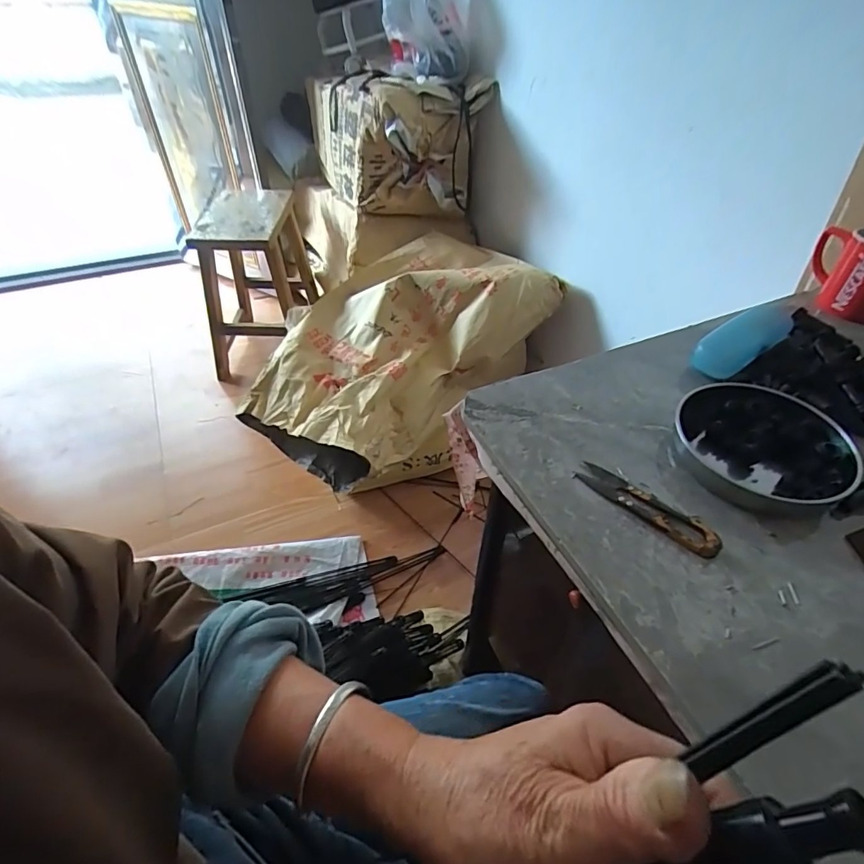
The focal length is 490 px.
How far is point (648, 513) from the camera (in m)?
0.393
